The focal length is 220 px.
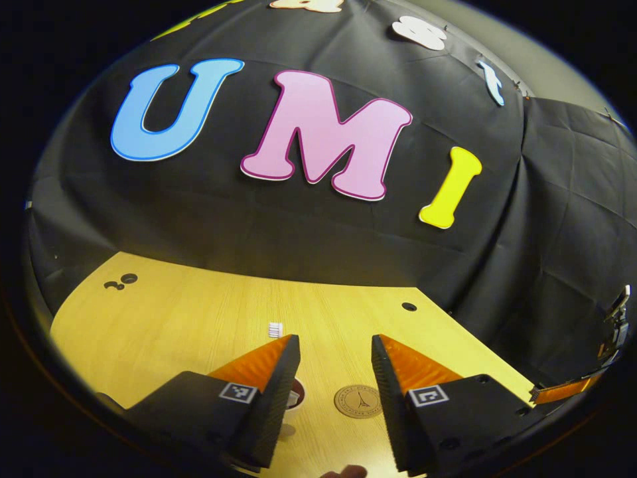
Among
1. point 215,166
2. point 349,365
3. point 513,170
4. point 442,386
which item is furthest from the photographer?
point 513,170

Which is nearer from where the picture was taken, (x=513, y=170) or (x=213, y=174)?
(x=213, y=174)

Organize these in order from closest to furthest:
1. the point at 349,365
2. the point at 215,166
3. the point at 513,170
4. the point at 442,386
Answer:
the point at 442,386 → the point at 349,365 → the point at 215,166 → the point at 513,170

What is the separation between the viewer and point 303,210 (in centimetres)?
51.2

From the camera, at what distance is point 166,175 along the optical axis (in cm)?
38.6

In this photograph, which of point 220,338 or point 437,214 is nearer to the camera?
point 220,338

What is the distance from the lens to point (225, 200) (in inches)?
18.04

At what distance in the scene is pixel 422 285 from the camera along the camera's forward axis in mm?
718

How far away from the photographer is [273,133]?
1.322 feet

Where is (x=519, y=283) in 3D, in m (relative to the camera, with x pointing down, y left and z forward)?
(0.199, -0.790, 0.544)

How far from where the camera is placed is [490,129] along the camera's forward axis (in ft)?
1.515

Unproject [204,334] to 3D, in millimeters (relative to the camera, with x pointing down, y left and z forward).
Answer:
(207, 229, 333)

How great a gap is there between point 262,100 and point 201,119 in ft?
0.464

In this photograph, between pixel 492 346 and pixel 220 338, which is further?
pixel 492 346

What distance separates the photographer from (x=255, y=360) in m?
0.106

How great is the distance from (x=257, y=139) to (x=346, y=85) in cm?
25.5

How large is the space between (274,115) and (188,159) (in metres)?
0.218

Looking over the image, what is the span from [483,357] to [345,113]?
2.540 feet

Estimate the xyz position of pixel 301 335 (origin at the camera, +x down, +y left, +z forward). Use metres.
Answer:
(0.230, 0.040, 0.407)

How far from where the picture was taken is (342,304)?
0.559m

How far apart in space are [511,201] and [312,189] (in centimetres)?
78.3

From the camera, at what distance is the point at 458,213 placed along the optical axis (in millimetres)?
596

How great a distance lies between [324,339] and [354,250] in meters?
0.294
